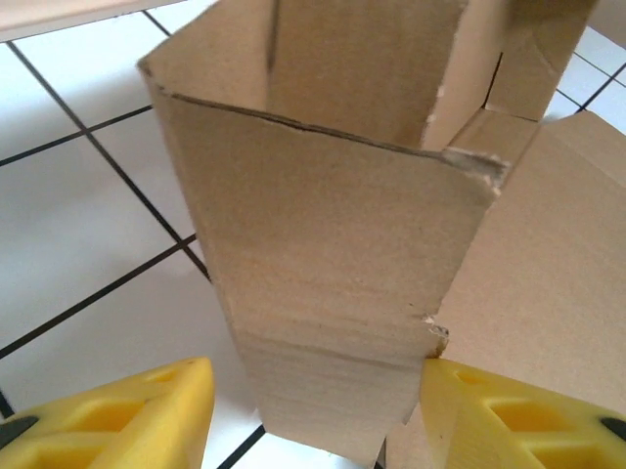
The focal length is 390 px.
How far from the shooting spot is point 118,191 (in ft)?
0.724

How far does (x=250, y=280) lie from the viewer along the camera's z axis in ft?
0.273

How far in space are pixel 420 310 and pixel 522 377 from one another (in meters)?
0.183

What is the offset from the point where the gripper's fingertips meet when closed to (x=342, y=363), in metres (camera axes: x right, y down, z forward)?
(0.007, -0.001, 0.007)

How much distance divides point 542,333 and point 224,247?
0.231 m

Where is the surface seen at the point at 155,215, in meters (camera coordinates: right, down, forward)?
(-0.088, -0.012, 0.218)

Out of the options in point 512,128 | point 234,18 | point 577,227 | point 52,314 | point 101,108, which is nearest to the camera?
point 234,18

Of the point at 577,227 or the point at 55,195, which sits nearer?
the point at 55,195

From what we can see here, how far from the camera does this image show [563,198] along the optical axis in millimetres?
307

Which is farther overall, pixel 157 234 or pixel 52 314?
pixel 157 234

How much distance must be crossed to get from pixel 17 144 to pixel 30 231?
62 millimetres

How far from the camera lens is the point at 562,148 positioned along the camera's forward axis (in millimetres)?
344

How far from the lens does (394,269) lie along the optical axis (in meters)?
0.069

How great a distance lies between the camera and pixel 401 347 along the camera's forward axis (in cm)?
8.8

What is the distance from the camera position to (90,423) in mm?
69

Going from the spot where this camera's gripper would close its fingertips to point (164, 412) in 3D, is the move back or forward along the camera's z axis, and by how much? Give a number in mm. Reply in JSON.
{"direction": "back", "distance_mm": 27}

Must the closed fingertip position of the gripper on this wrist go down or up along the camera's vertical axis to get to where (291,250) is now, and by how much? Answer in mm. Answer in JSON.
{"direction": "up", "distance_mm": 32}

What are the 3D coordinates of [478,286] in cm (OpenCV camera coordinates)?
(10.5, 3.2, 24.2)

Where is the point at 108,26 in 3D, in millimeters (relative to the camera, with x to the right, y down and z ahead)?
(-154, -160, 291)

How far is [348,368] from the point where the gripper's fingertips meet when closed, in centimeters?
1.2

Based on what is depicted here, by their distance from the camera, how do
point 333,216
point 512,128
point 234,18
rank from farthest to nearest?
point 512,128
point 234,18
point 333,216

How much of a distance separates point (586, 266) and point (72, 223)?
1.088 ft

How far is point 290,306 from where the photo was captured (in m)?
0.087

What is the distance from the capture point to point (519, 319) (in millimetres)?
236

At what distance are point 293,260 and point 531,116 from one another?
34.4 cm

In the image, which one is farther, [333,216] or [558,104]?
[558,104]

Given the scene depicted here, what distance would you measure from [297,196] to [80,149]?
0.719 feet
